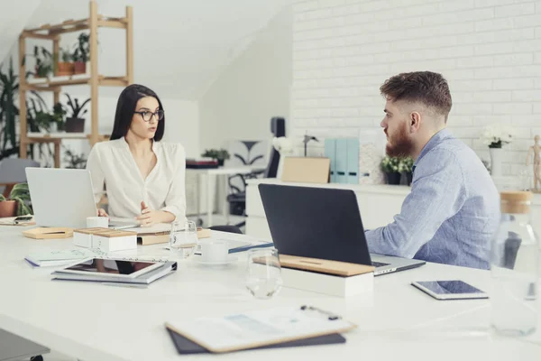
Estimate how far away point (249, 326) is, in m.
1.324
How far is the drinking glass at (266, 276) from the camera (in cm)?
158.9
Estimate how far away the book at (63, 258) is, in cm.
209.8
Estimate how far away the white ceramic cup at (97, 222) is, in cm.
263.1
